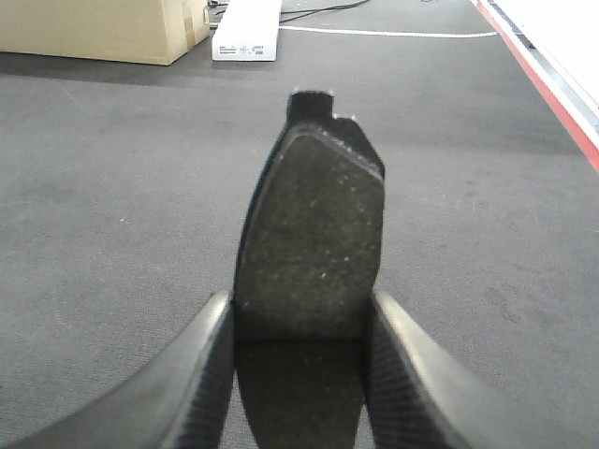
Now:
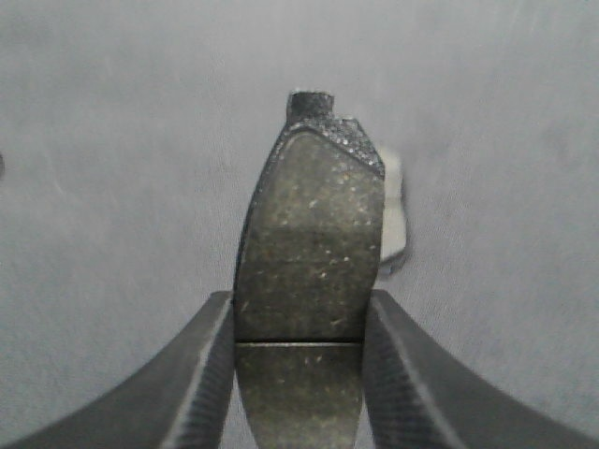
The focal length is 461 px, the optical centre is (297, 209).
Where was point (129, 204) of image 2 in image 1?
[119, 333]
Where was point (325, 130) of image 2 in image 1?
moved
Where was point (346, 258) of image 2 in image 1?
moved
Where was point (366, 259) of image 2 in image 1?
moved
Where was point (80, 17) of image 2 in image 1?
[100, 187]
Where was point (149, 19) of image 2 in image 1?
[157, 191]
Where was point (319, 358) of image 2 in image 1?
moved
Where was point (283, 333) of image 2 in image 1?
moved
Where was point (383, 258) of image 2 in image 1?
hidden
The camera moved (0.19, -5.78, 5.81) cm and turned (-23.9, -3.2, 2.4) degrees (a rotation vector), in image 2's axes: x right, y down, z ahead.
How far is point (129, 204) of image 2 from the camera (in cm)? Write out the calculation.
Same point in image 1: (119, 333)
Lens distortion: small
With the camera's turn undone = (119, 333) rotated by (23.9, 3.2, -2.4) degrees = (153, 143)
Shift in y = 143 - 204 = -61 px
Pixels from centre = 143 - 209 = -66 px
Depth = (focal length * move down - pixels from centre * move ahead) / shift = (461 * (-5.78) - (-66) * 5.81) / (-61) = (-2664.58 - (-383.46)) / (-61) = -2281.12 / (-61) = 37.4 cm
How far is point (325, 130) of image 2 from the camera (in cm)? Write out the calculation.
Same point in image 1: it moved, so can't triangulate
Depth by eye ~ 11.6 cm
